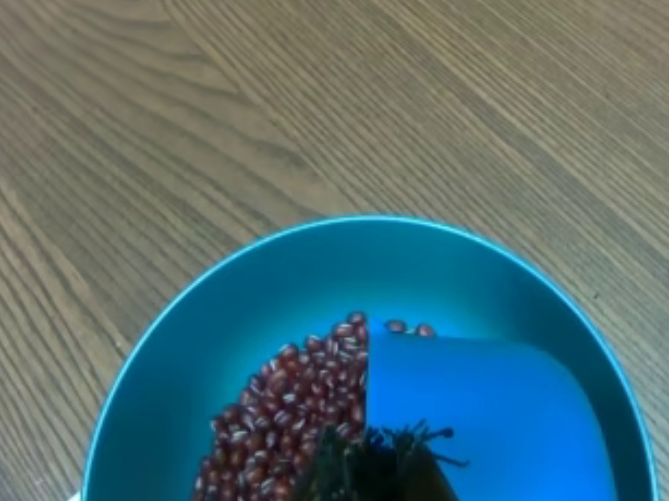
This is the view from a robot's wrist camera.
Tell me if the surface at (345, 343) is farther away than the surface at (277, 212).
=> No.
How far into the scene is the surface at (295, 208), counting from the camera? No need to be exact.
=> I'd estimate 348 millimeters.
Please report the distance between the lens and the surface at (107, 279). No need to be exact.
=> About 345 millimeters from the camera.
